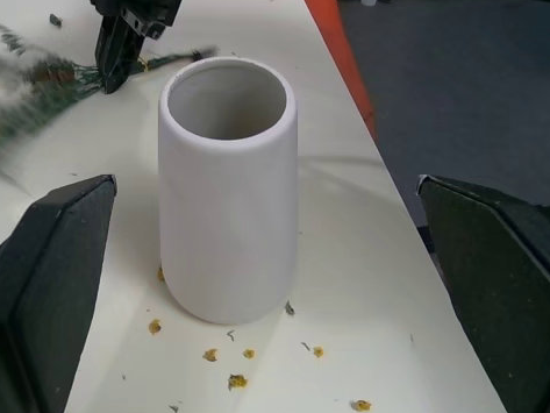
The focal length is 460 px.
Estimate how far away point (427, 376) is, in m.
0.240
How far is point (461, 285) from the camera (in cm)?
8.6
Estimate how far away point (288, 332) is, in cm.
25.8
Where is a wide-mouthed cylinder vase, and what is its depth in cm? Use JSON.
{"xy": [227, 192], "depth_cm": 18.7}
